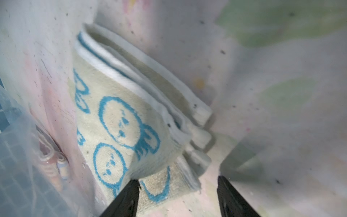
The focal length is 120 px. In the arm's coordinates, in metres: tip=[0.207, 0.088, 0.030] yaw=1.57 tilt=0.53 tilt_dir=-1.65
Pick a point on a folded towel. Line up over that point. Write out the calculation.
Folded towel: at (121, 132)
Spot straight below the gripper: (176, 182)
Gap right in the image ~ -0.052 m
Gap up in the image ~ 0.027 m
Image right, in the arm's axes = (cos(yaw), sin(yaw)) = (cos(1.57), sin(1.57)) = (0.001, 1.000)
Image up, in the arm's axes = (-sin(yaw), cos(yaw)) = (-1.000, 0.001)
Move = gap right * image right + gap up * image up = -0.052 * (0.001, 1.000) + 0.027 * (-1.000, 0.001) = (-0.027, -0.052) m
Goal = tip + move = (0.207, 0.088) + (-0.027, -0.052) = (0.180, 0.036) m
Distance to move = sqrt((-0.027)**2 + (-0.052)**2) = 0.059 m
Lined up before moving (within 0.02 m)? 0.059 >= 0.02, so no
